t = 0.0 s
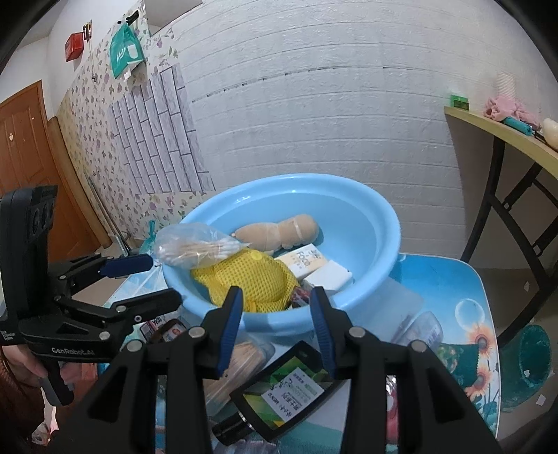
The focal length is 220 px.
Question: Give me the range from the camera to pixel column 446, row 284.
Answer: 8.2 in

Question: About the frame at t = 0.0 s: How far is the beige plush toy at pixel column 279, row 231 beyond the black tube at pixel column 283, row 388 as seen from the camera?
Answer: 6.3 in

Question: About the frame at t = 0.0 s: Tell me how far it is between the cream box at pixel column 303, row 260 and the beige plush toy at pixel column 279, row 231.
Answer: 2.4 in

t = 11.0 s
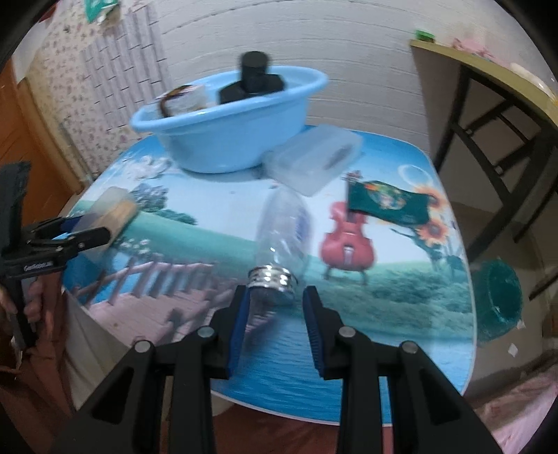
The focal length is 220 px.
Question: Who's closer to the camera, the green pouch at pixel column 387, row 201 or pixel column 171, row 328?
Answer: Pixel column 171, row 328

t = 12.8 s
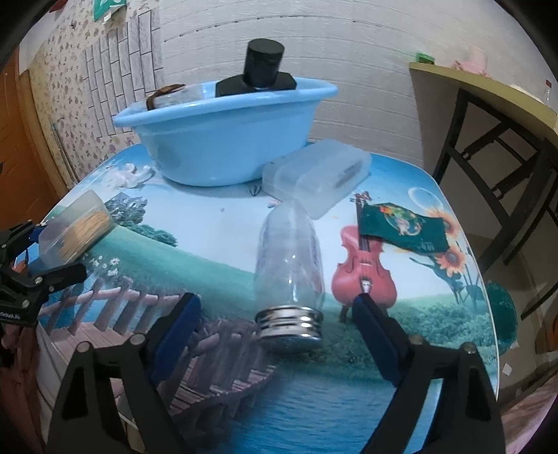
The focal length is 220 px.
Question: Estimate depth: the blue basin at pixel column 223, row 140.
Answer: 5.9 in

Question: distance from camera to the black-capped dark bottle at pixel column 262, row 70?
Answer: 4.1 in

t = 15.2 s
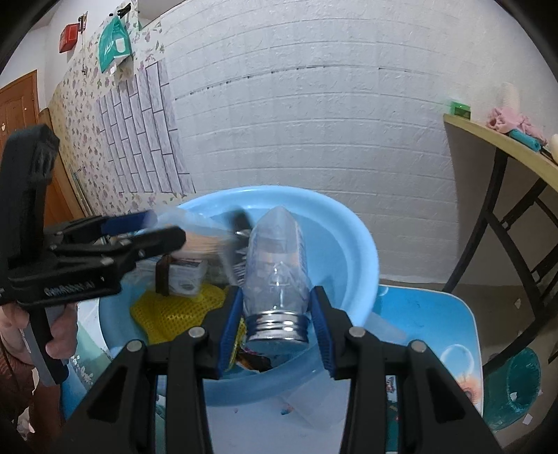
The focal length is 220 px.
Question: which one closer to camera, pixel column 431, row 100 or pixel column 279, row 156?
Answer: Pixel column 431, row 100

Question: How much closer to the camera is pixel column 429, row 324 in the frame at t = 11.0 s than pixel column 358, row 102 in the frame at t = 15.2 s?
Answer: 13.8 in

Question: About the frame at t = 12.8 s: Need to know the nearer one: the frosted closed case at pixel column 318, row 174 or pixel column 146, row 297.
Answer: Pixel column 146, row 297

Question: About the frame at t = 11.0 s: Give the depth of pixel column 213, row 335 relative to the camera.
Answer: 2.9 in

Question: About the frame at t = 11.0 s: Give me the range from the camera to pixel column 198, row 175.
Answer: 9.7 in

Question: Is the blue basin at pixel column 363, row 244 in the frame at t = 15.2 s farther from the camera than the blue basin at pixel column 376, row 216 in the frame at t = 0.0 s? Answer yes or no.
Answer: No

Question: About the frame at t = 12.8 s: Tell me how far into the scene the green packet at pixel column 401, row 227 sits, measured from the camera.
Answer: 6.0 in

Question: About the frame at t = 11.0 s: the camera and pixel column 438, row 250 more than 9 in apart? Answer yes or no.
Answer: No

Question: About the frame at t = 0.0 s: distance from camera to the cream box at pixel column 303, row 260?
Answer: 10.5 in

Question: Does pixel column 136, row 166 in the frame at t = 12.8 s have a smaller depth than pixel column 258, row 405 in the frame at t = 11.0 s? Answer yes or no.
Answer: No

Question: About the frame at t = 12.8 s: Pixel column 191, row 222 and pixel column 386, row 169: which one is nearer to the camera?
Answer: Pixel column 191, row 222

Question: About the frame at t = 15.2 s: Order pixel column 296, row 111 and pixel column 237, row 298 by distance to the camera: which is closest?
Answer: Pixel column 237, row 298

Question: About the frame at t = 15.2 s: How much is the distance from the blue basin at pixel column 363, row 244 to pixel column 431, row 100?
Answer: 21.9 in

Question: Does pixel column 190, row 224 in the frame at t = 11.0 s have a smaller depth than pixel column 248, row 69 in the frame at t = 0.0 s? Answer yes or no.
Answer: Yes

